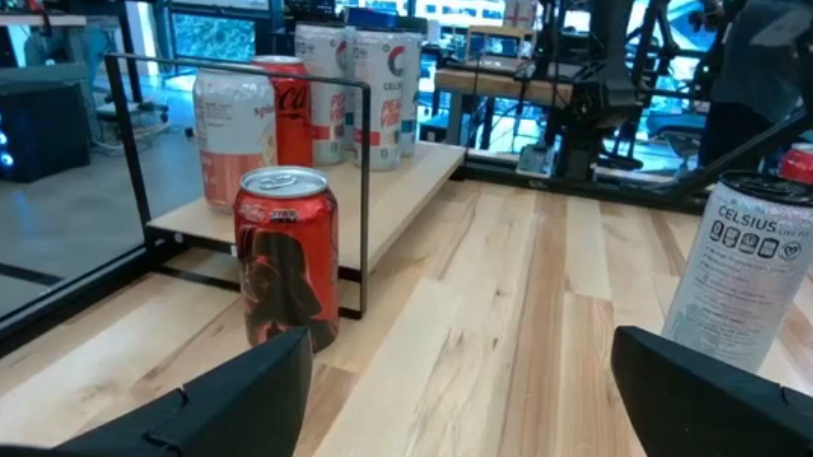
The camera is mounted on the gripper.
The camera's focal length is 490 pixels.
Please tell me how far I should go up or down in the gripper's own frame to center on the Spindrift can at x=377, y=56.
Up 8.1cm.
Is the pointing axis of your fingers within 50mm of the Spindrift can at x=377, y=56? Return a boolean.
false
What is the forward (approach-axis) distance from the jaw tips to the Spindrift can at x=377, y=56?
Approx. 43.4cm.
